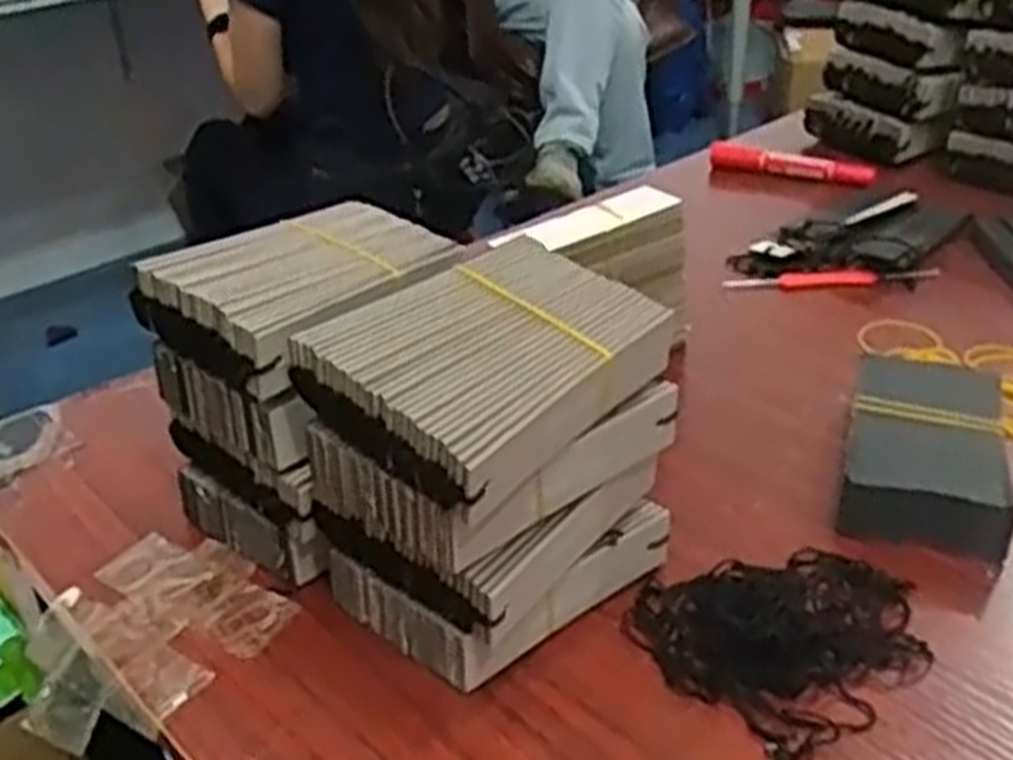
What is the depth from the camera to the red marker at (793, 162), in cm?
98.0
